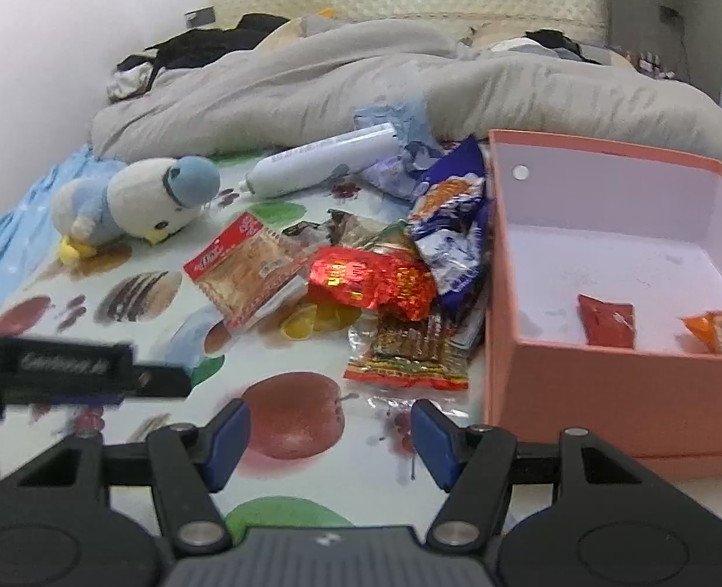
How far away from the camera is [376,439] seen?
289 millimetres

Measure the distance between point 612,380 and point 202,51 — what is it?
1613 mm

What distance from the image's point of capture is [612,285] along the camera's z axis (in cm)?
39.9

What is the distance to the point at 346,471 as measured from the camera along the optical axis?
27.0 centimetres

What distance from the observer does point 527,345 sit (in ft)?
0.61

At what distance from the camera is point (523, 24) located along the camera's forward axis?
1.54 meters

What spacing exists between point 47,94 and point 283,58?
1.24m

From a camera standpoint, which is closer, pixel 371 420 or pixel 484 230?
pixel 371 420

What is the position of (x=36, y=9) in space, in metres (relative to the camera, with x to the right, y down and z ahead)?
(-1.234, -1.139, 1.067)

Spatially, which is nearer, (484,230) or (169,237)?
(484,230)

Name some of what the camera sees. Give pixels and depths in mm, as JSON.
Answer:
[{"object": "red packet", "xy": [608, 319], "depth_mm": 337}, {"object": "red foil pack", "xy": [370, 281], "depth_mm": 358}, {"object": "striped red-yellow packet", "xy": [411, 352], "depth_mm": 338}, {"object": "blue bag", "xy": [452, 217], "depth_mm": 384}, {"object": "red header", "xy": [244, 270], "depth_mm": 436}, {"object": "blue-and-white plush bird", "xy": [142, 205], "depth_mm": 486}]

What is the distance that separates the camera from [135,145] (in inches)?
31.19

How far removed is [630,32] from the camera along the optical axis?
146.8cm

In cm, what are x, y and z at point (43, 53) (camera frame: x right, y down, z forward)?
(-122.9, -97.4, 118.7)

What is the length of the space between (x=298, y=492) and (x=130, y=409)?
0.540 feet

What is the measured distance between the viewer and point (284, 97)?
28.97 inches

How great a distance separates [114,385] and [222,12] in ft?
7.00

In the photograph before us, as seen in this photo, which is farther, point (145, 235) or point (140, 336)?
point (145, 235)
